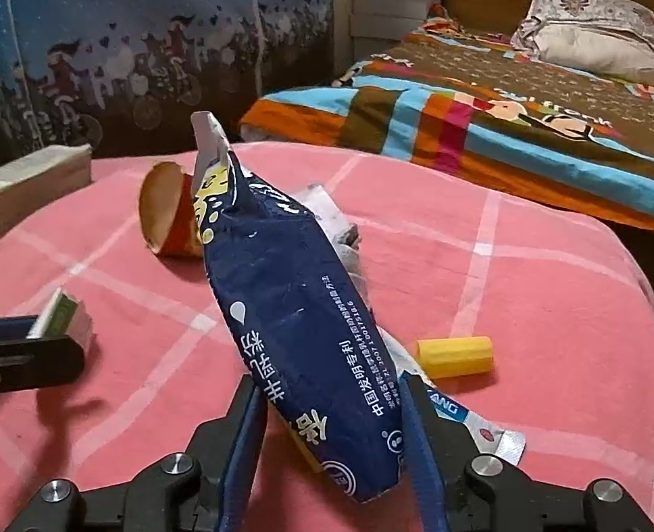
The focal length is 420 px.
Input: How far from the camera would you say pixel (280,405) is?
Output: Roughly 0.106 meters from the viewpoint.
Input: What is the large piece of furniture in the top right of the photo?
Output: It is a bed with a colourful striped cover.
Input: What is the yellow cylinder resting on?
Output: The yellow cylinder is resting on the pink cloth with pale lines.
Input: Depth comparison between the dark blue snack bag at (293,328) and the yellow cap at (455,358): which is farther?
Output: The yellow cap is the farther one.
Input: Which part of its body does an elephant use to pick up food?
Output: Its trunk
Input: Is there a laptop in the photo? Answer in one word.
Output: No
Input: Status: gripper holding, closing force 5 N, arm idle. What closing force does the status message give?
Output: The closing force is 5 N.
